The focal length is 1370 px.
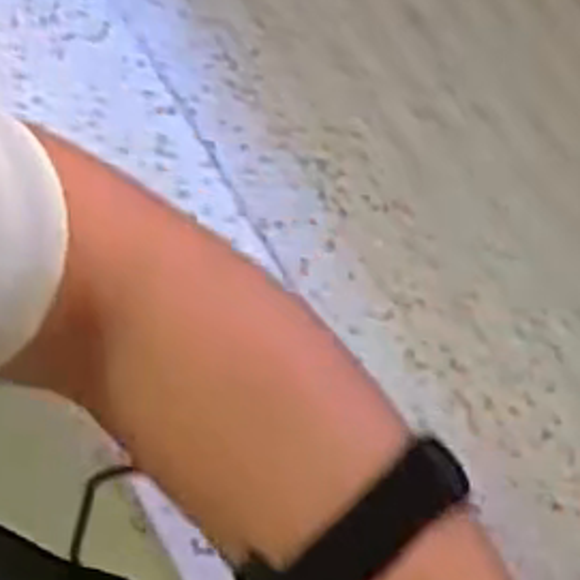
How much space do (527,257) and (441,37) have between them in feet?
0.54

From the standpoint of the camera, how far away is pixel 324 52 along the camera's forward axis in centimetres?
79.4

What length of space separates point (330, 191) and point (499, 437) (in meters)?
0.16

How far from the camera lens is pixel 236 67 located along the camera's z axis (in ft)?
2.42

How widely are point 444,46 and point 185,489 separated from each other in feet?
1.60

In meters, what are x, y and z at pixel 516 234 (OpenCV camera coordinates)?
(0.124, -0.030, 0.752)

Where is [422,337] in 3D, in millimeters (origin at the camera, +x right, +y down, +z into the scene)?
(66, 23, 677)

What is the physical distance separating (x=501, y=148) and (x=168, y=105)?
209 mm

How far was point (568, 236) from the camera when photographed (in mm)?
764

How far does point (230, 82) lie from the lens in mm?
728

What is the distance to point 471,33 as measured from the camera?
0.84m

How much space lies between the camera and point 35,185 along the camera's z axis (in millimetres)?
355

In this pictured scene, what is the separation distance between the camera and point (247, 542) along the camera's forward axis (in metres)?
0.39

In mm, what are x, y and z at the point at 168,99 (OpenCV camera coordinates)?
(-62, -96, 697)

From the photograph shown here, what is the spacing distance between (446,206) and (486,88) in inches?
4.12

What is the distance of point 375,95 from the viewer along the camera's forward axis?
0.78 meters

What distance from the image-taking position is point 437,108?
31.02 inches
